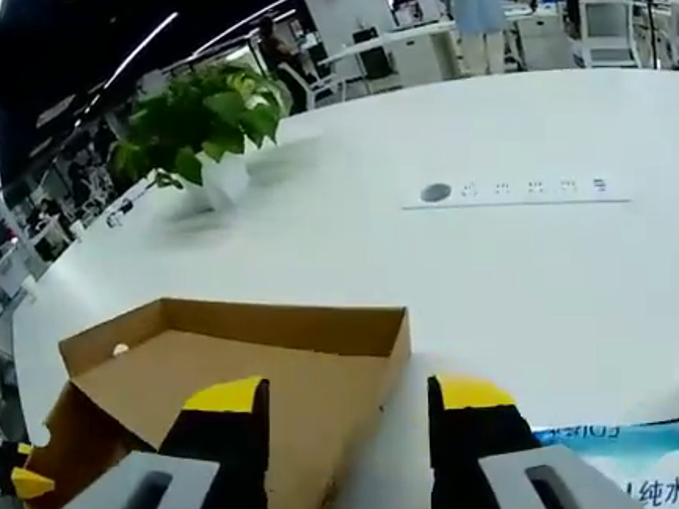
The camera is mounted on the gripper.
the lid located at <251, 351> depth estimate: 0.287 m
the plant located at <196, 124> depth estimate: 0.513 m
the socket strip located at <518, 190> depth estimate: 0.345 m
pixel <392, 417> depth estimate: 0.214 m
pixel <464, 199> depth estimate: 0.370 m
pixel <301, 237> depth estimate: 0.443 m
